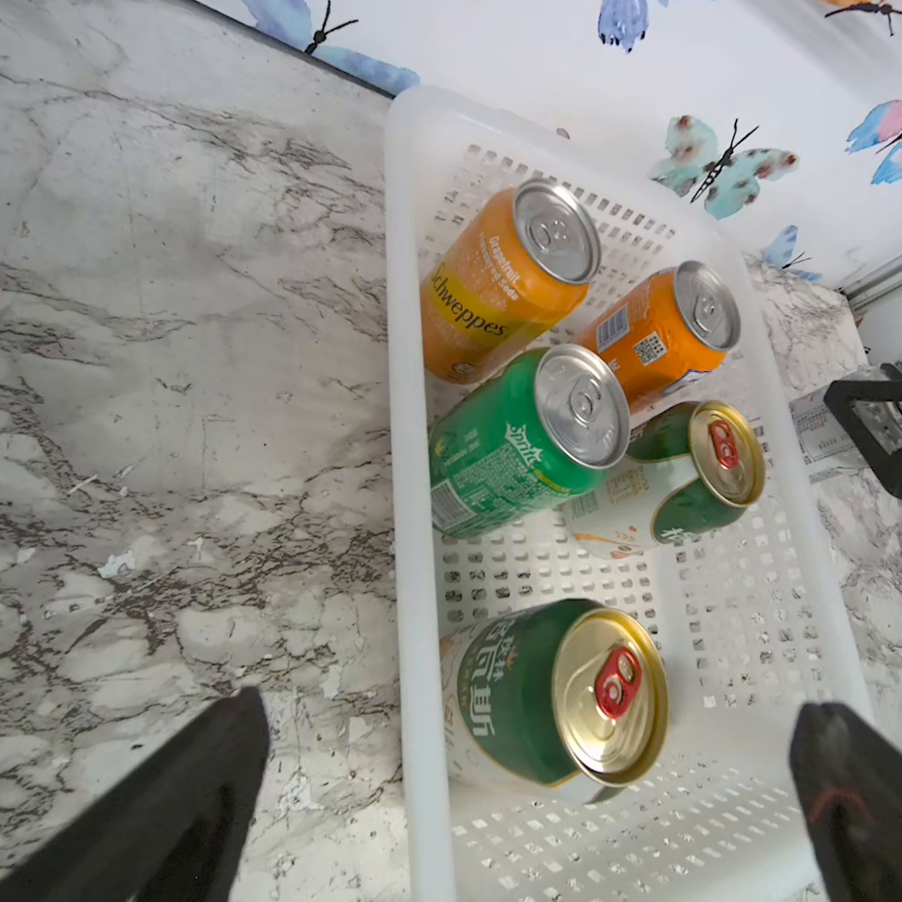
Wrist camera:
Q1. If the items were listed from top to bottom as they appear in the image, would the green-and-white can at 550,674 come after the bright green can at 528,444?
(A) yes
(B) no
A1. (A)

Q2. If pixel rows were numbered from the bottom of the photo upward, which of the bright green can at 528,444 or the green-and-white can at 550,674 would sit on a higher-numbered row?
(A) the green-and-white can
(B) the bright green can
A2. (B)

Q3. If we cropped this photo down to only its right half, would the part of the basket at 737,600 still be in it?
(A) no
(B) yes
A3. (B)

